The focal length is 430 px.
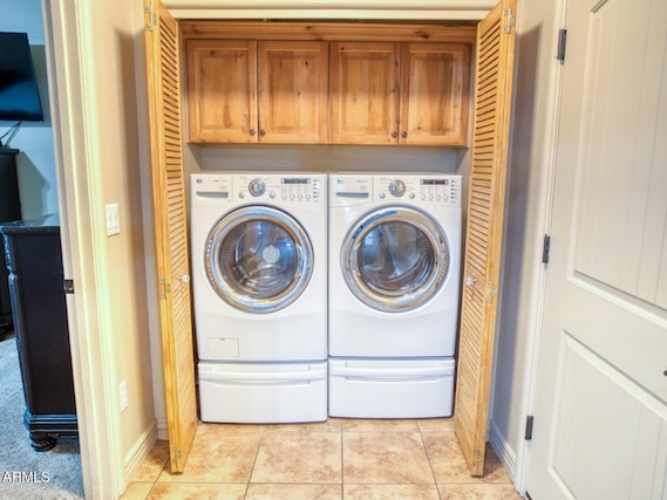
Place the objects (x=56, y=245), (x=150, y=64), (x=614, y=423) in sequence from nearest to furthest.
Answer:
(x=614, y=423), (x=150, y=64), (x=56, y=245)

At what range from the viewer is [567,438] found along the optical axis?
4.65ft

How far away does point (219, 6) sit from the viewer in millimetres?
1816

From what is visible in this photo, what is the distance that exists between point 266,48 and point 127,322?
152 cm

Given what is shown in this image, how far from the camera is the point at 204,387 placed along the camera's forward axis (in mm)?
2171

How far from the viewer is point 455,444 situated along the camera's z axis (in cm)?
205

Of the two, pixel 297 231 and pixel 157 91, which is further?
pixel 297 231

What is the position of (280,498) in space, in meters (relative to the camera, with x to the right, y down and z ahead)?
(-0.21, 1.00, 1.72)

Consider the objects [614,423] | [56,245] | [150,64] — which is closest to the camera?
[614,423]

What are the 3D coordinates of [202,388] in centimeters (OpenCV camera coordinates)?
(-66, 70, 217)

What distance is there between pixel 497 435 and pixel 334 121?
1.79m

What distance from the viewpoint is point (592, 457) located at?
4.20ft

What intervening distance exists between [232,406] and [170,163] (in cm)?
124

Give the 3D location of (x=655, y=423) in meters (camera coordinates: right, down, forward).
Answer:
(0.78, 0.42, 1.02)

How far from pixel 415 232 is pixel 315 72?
101 centimetres

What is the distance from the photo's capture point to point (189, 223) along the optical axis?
6.89ft

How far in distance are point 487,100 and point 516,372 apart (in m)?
1.14

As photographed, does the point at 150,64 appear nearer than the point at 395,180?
Yes

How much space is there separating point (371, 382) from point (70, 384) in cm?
140

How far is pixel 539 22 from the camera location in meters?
1.61

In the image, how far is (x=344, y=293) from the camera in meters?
2.12

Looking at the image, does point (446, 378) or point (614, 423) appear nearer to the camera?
point (614, 423)

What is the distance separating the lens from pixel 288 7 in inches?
71.5
